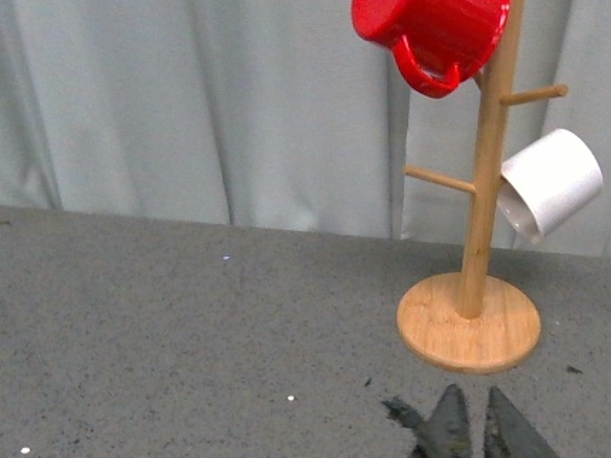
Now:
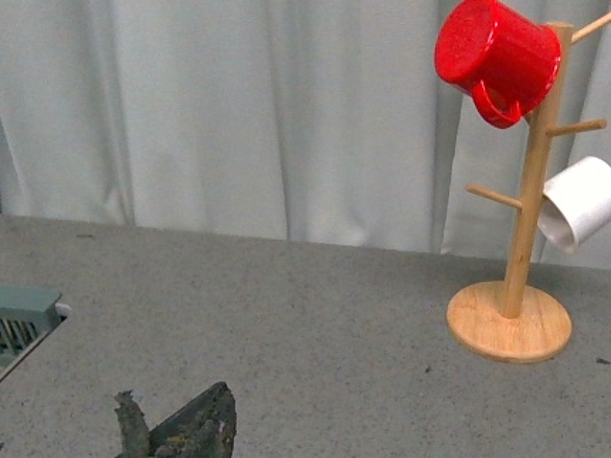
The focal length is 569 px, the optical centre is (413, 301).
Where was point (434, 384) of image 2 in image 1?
[373, 401]
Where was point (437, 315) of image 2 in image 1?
[387, 314]
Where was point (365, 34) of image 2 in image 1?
out of view
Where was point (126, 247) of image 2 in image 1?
[46, 235]
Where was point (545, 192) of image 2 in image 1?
[503, 173]
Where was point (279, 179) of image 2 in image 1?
[214, 156]
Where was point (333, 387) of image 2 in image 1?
[254, 406]
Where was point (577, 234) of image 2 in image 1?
[542, 224]
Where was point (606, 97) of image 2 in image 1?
[583, 55]
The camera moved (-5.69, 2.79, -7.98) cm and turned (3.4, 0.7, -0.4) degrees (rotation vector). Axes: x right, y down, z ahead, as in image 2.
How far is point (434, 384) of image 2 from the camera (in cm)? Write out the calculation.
Match in image 1: (373, 401)
Lens distortion: small
With the camera's turn undone = (373, 401) rotated by (-3.4, -0.7, 0.4) degrees = (365, 436)
Parallax in x = 365 - 434 = -69 px
Pixels from centre = 365 - 413 = -48 px
Depth = (focal length * move right - pixels from centre * move ahead) / parallax = (569 * (-5.69) - (-48) * (-7.98)) / (-69) = (-3237.61 - 383.04) / (-69) = -3620.65 / (-69) = 52.5 cm
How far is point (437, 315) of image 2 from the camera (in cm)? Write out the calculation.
Match in image 1: (387, 314)
Lens distortion: small
With the camera's turn undone = (387, 314) rotated by (-3.4, -0.7, 0.4) degrees = (380, 348)
Parallax in x = 380 - 437 = -57 px
Pixels from centre = 380 - 413 = -33 px
Depth = (focal length * move right - pixels from centre * move ahead) / parallax = (569 * (-5.69) - (-33) * (-7.98)) / (-57) = (-3237.61 - 263.34) / (-57) = -3500.95 / (-57) = 61.4 cm
